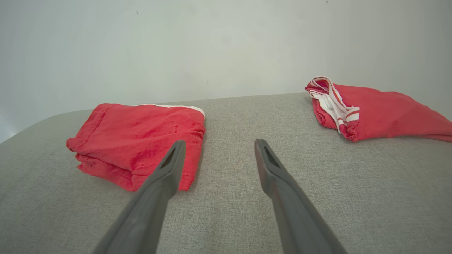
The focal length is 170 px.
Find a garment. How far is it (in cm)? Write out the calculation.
Position in the image: (126, 137)
Opposite edges: (66, 145), (200, 149)
Size in the image = √((200 - 66)² + (149 - 145)²) = 134 px
Actual size ≈ 17.2 cm
Distance from the camera = focal length × actual size / size in the image = 170 × 17.2 / 134 = 21.8 cm
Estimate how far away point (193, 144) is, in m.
0.245
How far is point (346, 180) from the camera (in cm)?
20.4
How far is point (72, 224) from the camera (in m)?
0.201
